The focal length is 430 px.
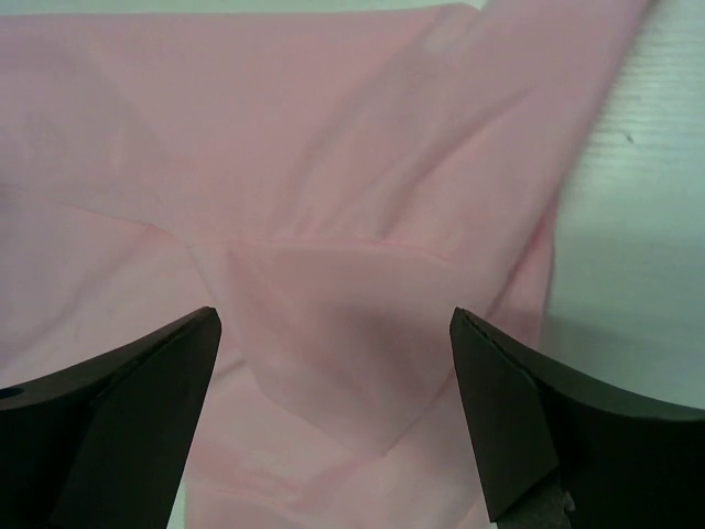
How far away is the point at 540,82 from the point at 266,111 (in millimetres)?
138

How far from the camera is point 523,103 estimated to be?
182mm

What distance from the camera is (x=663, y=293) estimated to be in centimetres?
17.3

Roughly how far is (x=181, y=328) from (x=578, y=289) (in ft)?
0.526

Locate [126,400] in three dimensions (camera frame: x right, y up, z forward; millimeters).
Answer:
(-47, -27, 89)

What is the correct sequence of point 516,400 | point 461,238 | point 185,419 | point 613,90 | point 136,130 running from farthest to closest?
point 136,130 → point 461,238 → point 613,90 → point 185,419 → point 516,400

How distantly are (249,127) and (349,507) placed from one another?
234 millimetres

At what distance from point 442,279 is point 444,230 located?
2.4 centimetres

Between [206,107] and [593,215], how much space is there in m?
0.213

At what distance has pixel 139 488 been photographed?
9.5 cm

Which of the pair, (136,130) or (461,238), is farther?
(136,130)

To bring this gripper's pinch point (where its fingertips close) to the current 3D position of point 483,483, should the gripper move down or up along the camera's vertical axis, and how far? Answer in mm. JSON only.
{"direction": "down", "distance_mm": 41}

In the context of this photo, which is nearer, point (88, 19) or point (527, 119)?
point (527, 119)

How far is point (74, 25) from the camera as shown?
0.289 metres

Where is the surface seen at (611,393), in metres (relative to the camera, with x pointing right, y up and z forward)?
(0.048, -0.023, 0.079)

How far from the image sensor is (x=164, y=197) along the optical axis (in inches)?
11.09

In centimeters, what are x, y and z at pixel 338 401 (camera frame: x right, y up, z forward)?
(-0.8, -7.6, 25.2)

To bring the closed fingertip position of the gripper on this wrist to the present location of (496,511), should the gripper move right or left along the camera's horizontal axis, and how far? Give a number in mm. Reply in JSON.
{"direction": "right", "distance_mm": 42}

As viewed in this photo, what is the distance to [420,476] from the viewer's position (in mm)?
237

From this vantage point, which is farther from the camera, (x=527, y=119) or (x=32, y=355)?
(x=32, y=355)

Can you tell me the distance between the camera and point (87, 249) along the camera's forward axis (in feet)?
1.078

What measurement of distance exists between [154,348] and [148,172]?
0.219m

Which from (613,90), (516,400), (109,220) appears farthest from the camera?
(109,220)

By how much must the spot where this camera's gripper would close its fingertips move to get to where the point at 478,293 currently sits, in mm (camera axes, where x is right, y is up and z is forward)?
(66, 6, 56)

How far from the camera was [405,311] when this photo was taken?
8.78 inches

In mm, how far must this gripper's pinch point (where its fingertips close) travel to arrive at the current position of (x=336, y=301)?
90

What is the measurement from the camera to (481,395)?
0.385ft
